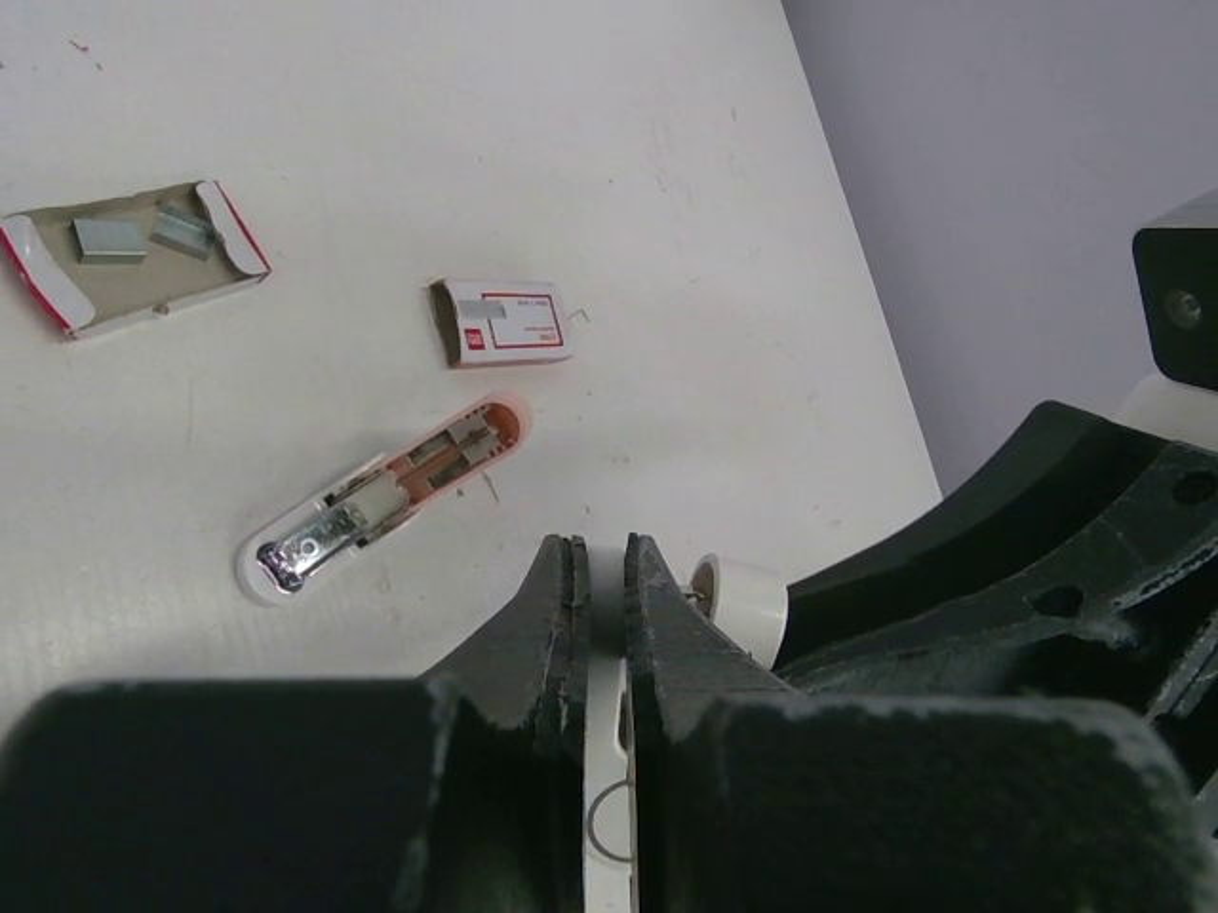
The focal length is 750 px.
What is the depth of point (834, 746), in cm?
3.5
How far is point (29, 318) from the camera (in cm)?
22.8
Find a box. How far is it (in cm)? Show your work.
Pixel: (90, 299)
Edge pixels: (26, 282), (242, 221)
Size in the image = √((242 − 26)² + (282 − 221)²) = 224 px
Physical size ≈ 7.4 cm
Distance = focal length × physical size ÷ size in the image = 750 × 7.4 ÷ 224 = 24.8 cm
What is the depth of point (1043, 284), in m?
0.63
